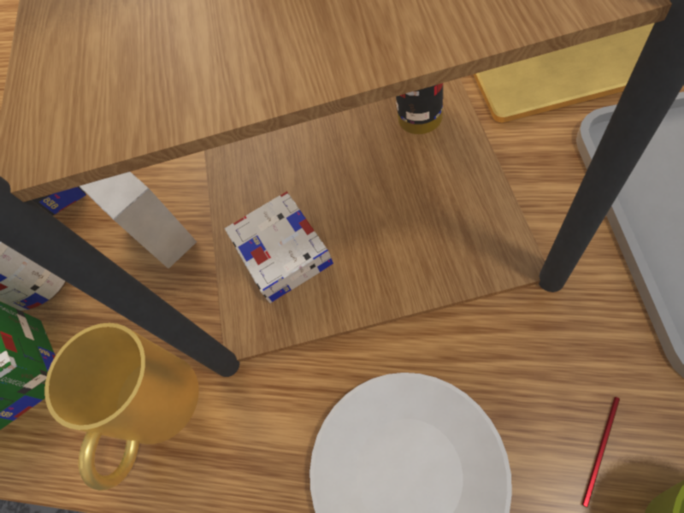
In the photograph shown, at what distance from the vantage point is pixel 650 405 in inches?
14.47

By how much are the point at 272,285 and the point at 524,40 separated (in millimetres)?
291

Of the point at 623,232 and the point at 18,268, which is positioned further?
the point at 18,268

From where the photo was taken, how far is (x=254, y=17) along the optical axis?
8.83 inches

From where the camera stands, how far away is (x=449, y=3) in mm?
207

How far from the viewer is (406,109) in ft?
1.582

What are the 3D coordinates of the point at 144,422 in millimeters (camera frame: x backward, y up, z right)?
(-367, -124, -148)

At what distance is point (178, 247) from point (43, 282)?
0.133m

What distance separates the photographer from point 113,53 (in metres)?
0.229

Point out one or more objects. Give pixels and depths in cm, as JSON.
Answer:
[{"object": "mug", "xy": [108, 383], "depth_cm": 42.1}, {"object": "box", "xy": [142, 215], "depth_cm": 42.8}]

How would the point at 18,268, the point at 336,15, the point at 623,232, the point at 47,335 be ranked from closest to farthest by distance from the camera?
1. the point at 336,15
2. the point at 623,232
3. the point at 18,268
4. the point at 47,335

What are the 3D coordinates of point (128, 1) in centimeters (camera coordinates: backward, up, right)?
(-24.6, 12.8, -10.7)

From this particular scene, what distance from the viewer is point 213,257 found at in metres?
0.490

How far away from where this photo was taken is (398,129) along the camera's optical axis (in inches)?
20.28

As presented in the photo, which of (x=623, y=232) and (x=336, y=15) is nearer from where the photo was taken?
(x=336, y=15)

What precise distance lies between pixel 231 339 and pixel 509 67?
0.398 metres

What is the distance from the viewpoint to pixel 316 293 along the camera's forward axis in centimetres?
44.6

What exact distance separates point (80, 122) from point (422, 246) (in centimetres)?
30.6
